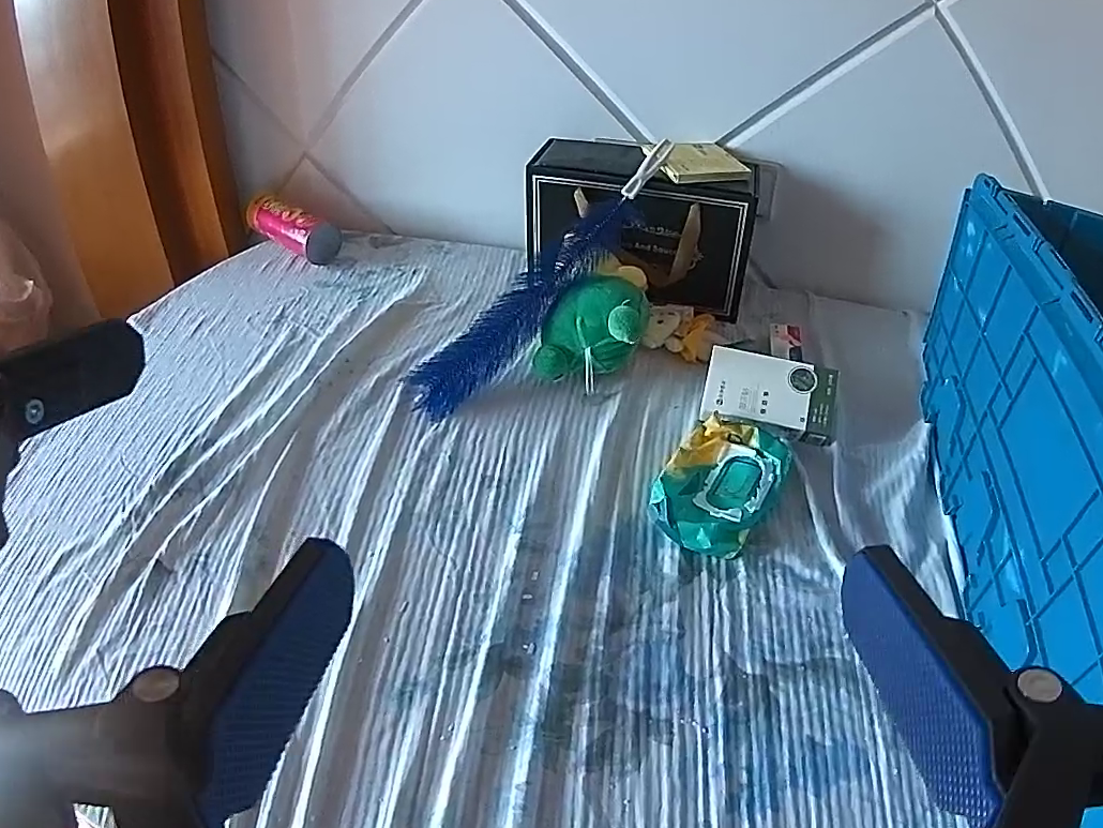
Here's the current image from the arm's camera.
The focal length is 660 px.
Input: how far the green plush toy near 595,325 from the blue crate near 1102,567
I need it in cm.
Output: around 53.2 centimeters
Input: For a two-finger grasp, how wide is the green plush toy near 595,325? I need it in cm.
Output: around 10.1 centimeters
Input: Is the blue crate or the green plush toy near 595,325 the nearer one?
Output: the blue crate
